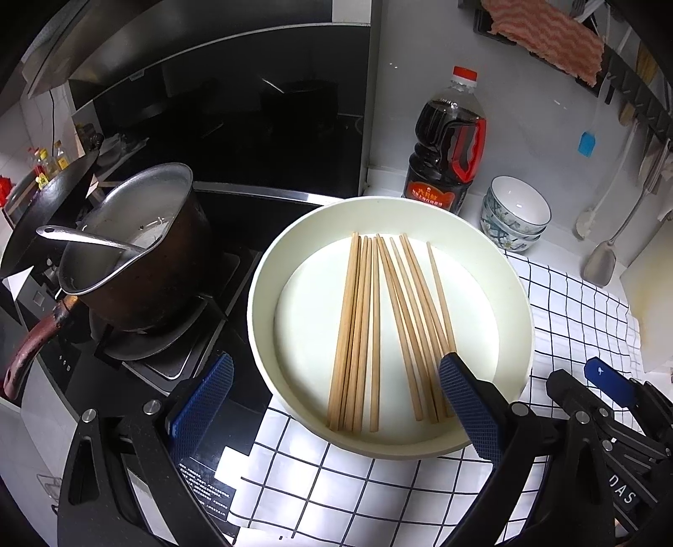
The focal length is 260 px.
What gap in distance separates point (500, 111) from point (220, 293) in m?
0.505

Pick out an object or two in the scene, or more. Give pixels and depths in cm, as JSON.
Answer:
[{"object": "white dish", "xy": [515, 290], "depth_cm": 24.6}]

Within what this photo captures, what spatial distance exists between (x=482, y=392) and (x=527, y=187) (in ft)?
1.413

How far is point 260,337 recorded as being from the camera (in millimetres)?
226

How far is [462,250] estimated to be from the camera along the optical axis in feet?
1.032

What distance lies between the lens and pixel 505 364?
0.747 feet

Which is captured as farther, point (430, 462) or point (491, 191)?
point (491, 191)

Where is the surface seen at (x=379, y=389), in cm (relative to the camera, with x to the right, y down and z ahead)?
(4.1, 10.4, 23.2)

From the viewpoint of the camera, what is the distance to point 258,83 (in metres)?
0.284

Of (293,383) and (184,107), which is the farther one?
(184,107)

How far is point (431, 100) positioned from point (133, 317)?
1.391 feet

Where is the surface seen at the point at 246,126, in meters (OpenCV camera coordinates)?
(-0.149, -0.254, 0.352)

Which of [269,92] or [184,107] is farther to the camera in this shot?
[184,107]

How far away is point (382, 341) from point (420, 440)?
11.2 centimetres

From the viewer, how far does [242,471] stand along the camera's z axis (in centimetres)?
19.2

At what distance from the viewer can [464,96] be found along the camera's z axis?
9.39 inches

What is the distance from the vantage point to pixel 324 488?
190mm

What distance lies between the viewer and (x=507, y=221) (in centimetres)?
32.0
